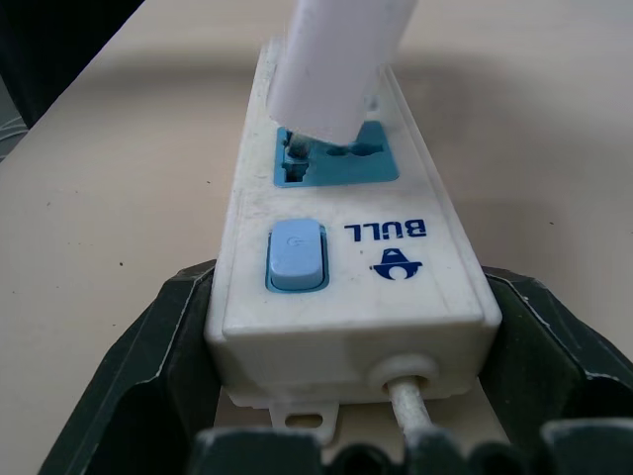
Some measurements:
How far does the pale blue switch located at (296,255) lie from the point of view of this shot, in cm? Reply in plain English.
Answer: The pale blue switch located at (296,255) is at a depth of 7.7 centimeters.
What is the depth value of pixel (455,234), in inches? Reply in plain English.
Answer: Along the camera's viewing axis, pixel (455,234) is 3.3 inches out.
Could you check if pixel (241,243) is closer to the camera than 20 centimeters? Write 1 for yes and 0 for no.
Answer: 1
